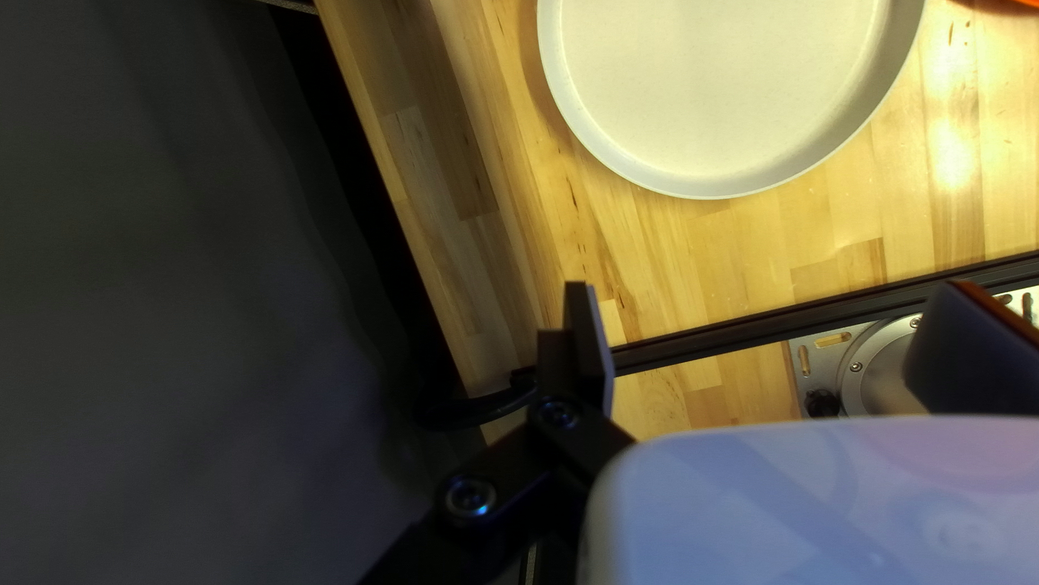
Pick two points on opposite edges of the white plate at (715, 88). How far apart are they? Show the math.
Physical size ≈ 22.9 cm
Edges: (554, 99), (882, 99)
Size in pixels = 882 - 554 = 328 px
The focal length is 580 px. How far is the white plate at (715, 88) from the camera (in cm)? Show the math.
Distance from the camera = focal length × physical size / size in pixels = 580 × 22.9 / 328 = 40.5 cm
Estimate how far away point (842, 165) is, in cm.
42.7
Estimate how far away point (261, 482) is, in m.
0.408
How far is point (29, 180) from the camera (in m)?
0.306
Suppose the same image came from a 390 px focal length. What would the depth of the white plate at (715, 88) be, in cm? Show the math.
Distance from the camera = focal length × physical size / size in pixels = 390 × 22.9 / 328 = 27.2 cm
